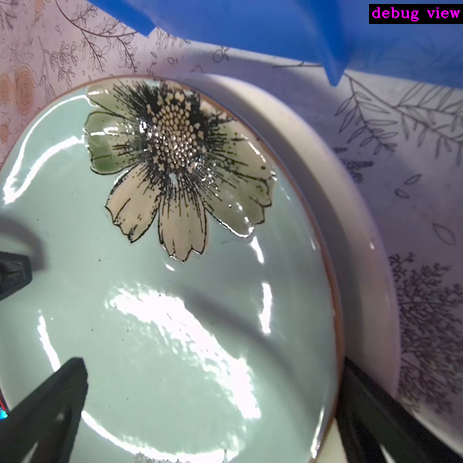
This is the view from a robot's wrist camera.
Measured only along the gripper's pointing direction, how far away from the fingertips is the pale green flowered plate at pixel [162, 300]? 4.8 cm
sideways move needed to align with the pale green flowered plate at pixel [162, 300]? Left by 2.3 cm
